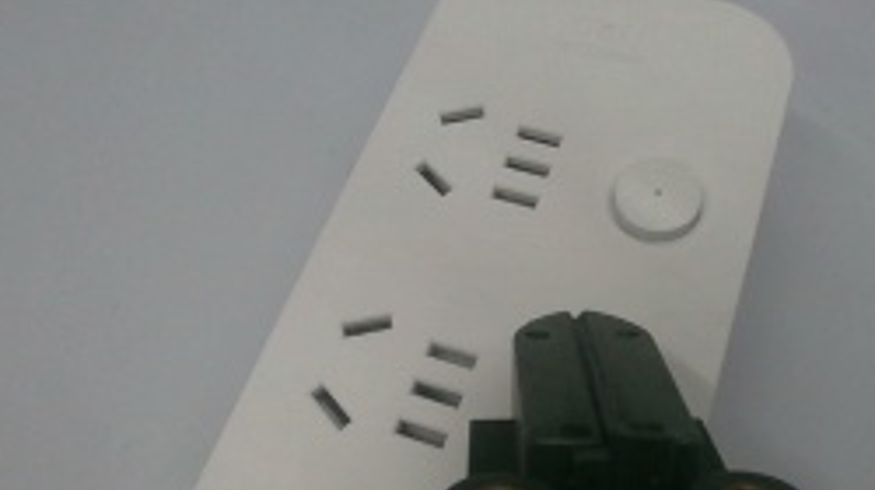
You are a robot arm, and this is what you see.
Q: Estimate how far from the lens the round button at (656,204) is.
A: 121 mm.
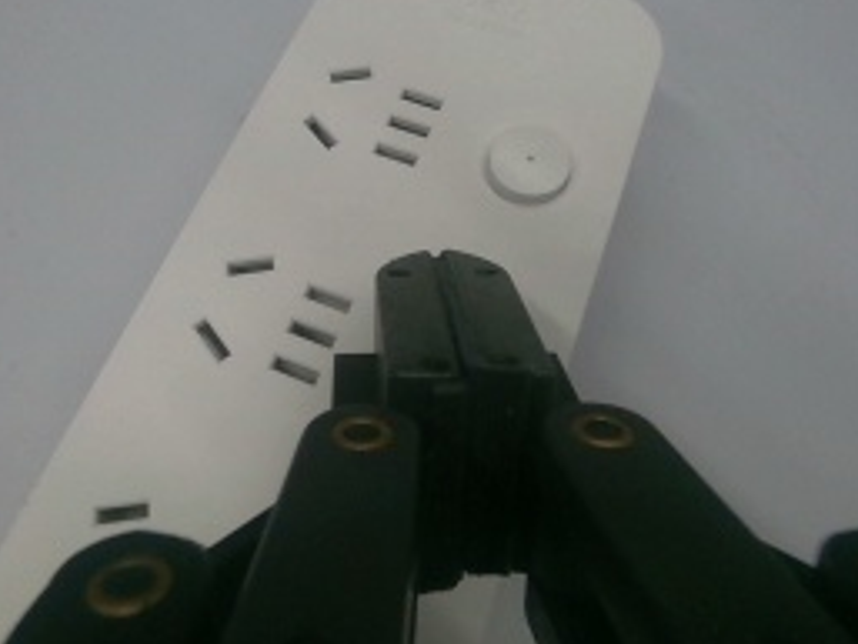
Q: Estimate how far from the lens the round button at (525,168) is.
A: 124 mm.
